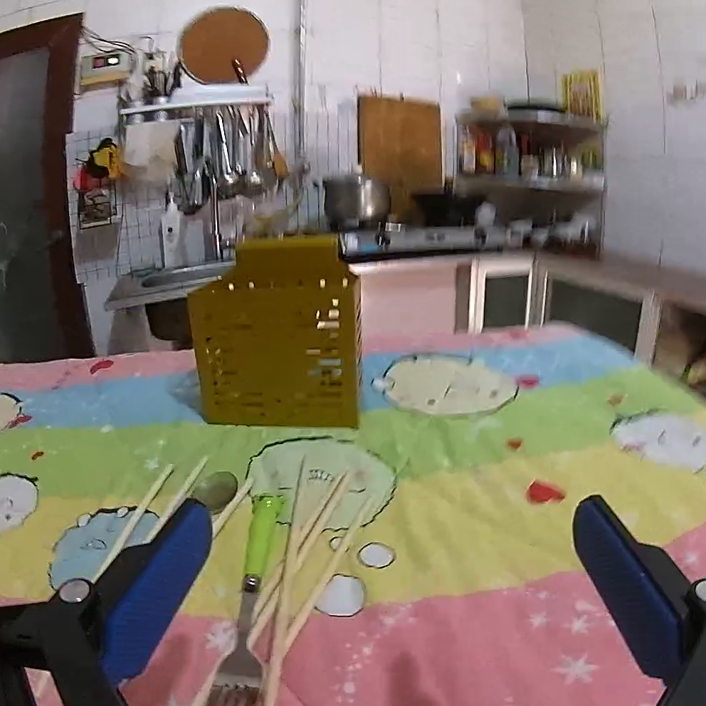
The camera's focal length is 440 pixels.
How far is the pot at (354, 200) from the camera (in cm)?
153.0
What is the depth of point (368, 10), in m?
1.50
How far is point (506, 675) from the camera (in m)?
0.16
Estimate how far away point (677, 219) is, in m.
1.54
